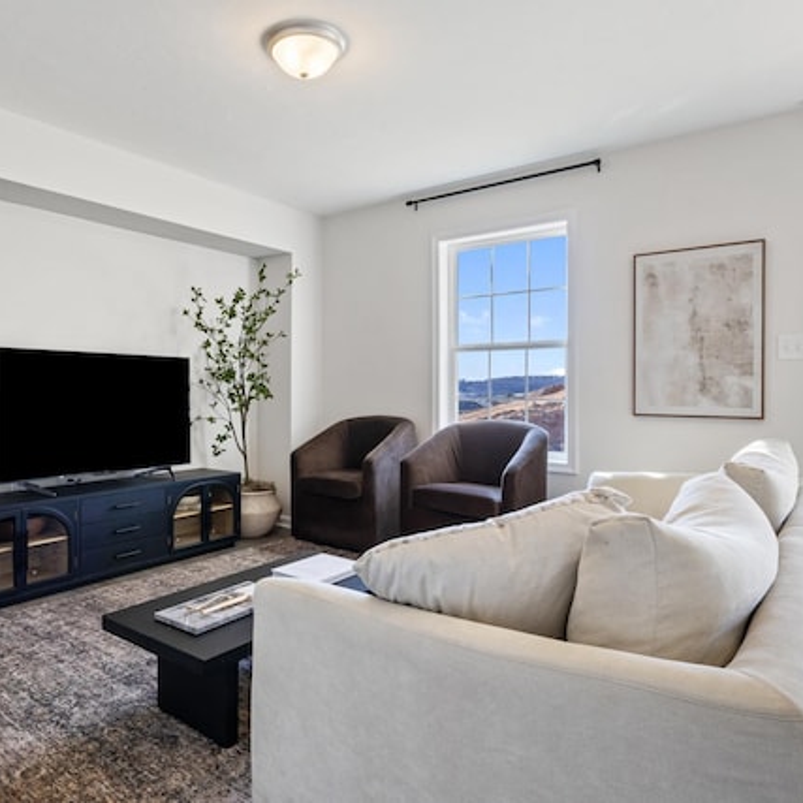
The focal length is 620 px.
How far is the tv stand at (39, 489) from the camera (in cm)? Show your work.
Opposite edges: (22, 484), (57, 495)
Real span ≈ 20.8 cm
Span in the image = sqrt((57 - 22)^2 + (495 - 484)^2) = 37 px
Distance from the camera = focal length * real span / span in the image = 620 * 20.8 / 37 = 348.5 cm
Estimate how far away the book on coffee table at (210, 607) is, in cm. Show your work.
Opposite edges: (155, 620), (255, 586)
Real span ≈ 35.2 cm
Span in the image = sqrt((255 - 155)^2 + (620 - 586)^2) = 106 px
Distance from the camera = focal length * real span / span in the image = 620 * 35.2 / 106 = 205.9 cm
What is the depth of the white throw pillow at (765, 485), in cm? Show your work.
Opposite edges: (735, 452), (790, 515)
Real span ≈ 22.2 cm
Span in the image = sqrt((790 - 735)^2 + (515 - 452)^2) = 84 px
Distance from the camera = focal length * real span / span in the image = 620 * 22.2 / 84 = 163.9 cm
